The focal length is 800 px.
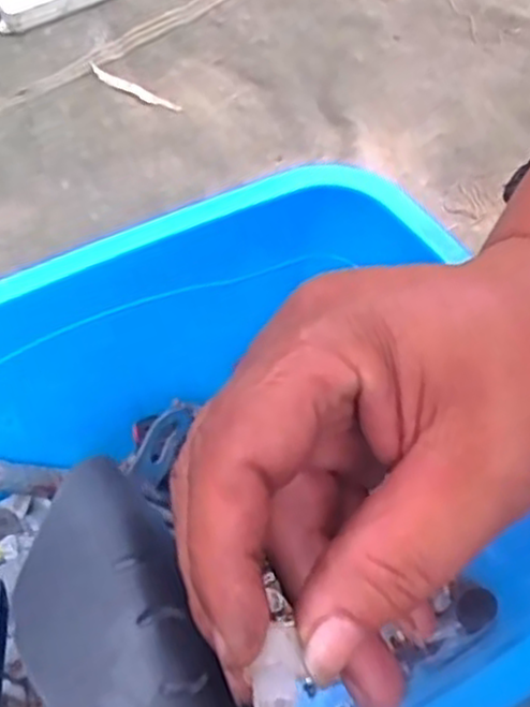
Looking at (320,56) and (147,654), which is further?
(320,56)

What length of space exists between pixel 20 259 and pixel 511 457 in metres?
0.578

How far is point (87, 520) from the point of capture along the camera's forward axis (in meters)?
0.209

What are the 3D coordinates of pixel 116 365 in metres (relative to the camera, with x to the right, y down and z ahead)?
(-0.096, 0.007, 0.511)

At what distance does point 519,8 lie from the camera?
2.798 ft

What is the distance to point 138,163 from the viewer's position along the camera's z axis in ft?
2.408

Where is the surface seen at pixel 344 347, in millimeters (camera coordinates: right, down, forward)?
(18, -2, 185)

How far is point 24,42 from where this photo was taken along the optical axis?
2.677 ft

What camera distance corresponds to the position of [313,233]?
47.0 cm

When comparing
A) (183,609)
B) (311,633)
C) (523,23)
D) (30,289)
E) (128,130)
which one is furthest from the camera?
(523,23)

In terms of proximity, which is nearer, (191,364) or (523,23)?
(191,364)

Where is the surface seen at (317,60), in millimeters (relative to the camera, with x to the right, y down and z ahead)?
(52, -296, 797)

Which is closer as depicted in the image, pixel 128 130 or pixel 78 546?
pixel 78 546

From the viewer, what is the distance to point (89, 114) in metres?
0.758

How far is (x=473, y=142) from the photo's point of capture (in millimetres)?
758

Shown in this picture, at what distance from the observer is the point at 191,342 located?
0.521 meters

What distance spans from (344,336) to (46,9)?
761 millimetres

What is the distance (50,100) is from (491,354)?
2.255 ft

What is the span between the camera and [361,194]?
454 mm

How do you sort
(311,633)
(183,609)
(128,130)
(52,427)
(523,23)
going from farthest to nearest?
(523,23) → (128,130) → (52,427) → (183,609) → (311,633)

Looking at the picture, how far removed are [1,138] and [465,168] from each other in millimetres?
434

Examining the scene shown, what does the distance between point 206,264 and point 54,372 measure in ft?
0.418

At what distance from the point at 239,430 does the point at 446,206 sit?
592 mm
